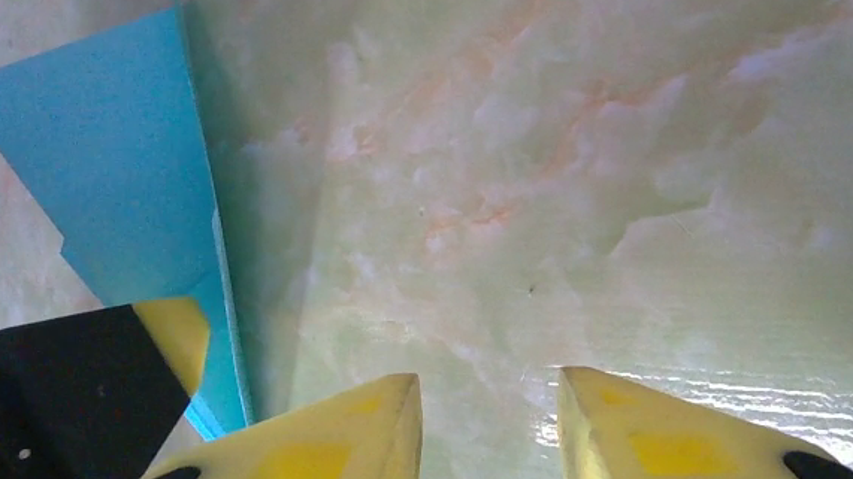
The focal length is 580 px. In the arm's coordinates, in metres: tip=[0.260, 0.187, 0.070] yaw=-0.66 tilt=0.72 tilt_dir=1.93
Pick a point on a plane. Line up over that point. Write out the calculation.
Plane: at (115, 169)
Going straight down, the gripper lands at: (632, 301)
Gap right in the image ~ -0.187 m
Gap up in the image ~ 0.031 m
Image right, in the arm's axes = (cos(yaw), sin(yaw)) = (cos(-0.66), sin(-0.66)) = (0.790, -0.613)
Image up, in the arm's axes = (-sin(yaw), cos(yaw)) = (0.613, 0.790)
Move = gap right * image right + gap up * image up = -0.187 * (0.790, -0.613) + 0.031 * (0.613, 0.790) = (-0.129, 0.139) m
Target = tip + move = (0.260, 0.187) + (-0.129, 0.139) = (0.131, 0.326) m
Distance to move = sqrt((-0.129)**2 + 0.139**2) = 0.190 m
Lined up before the move (within 0.02 m)? 0.190 >= 0.02, so no
